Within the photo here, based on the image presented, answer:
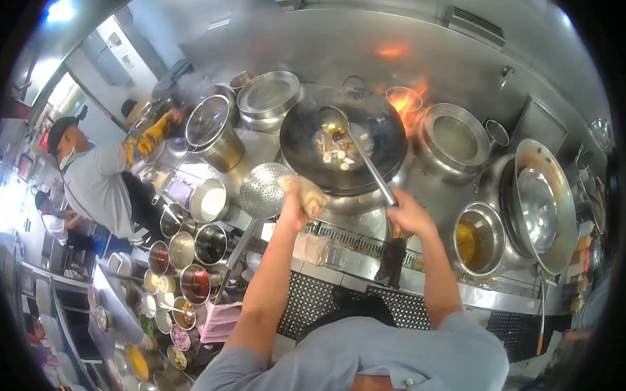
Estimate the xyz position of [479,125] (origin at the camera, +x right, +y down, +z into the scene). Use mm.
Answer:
(719, -301, 632)

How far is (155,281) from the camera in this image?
26.53 inches

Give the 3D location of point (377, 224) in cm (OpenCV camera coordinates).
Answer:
(23.9, 10.6, 73.5)

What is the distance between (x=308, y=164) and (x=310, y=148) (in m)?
0.066

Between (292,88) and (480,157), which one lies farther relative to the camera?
(292,88)

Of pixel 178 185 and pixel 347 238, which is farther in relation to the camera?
pixel 178 185

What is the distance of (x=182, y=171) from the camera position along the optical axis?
3.307 ft

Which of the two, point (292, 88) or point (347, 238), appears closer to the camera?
point (347, 238)

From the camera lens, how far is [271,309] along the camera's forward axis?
14.01 inches

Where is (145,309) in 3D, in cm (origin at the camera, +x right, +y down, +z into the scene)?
(-76.2, 52.3, 59.4)

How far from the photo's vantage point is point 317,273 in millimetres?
1355

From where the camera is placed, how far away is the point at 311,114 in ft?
2.483

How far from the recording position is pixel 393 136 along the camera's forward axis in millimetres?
654

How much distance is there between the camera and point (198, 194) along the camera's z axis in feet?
2.533

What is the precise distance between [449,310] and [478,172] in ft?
2.108

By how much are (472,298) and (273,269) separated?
712 mm

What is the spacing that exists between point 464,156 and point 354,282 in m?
1.027

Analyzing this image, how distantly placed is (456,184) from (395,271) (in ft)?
1.520

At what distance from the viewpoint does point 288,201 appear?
0.499 meters

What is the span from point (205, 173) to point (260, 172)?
33.7cm

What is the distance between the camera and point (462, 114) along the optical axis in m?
0.644
